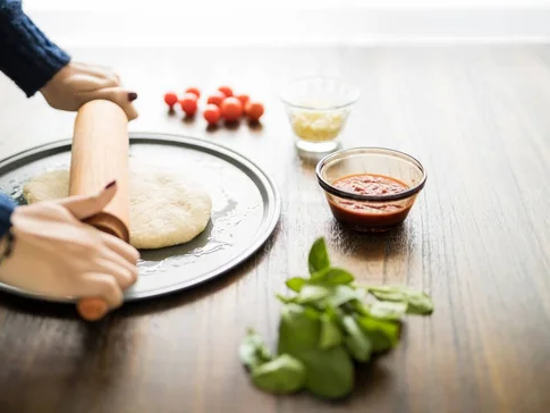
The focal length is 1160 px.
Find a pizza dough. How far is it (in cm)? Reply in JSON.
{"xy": [147, 207], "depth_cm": 119.7}
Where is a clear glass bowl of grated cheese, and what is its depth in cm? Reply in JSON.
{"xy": [318, 112], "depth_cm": 132.3}
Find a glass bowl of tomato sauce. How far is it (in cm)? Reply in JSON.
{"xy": [371, 186], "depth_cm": 119.1}
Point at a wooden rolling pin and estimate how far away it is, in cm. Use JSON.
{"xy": [99, 173], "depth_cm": 113.4}
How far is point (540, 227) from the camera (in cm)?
117.2
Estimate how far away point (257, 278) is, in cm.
110.5
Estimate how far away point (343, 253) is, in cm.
113.9
